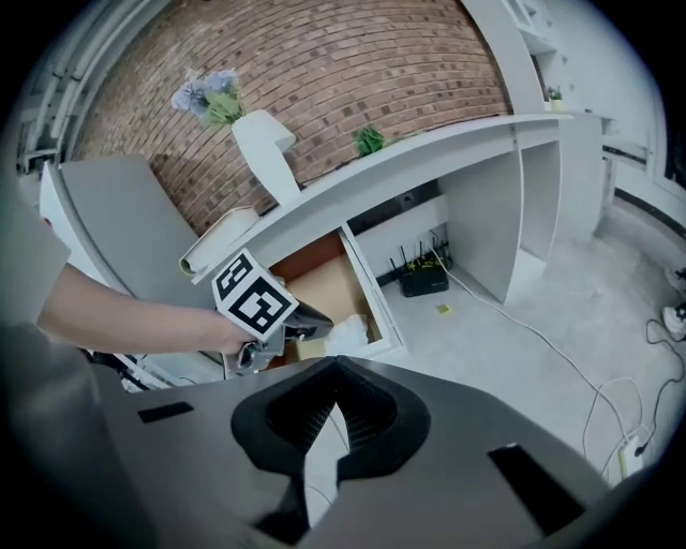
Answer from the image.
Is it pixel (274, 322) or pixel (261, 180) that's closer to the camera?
That's pixel (274, 322).
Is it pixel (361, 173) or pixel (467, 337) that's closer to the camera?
That's pixel (361, 173).
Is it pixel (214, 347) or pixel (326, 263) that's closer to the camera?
That's pixel (214, 347).
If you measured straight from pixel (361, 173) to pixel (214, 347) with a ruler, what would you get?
Somewhere around 356 millimetres.
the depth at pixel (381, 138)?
I'd estimate 454 millimetres.
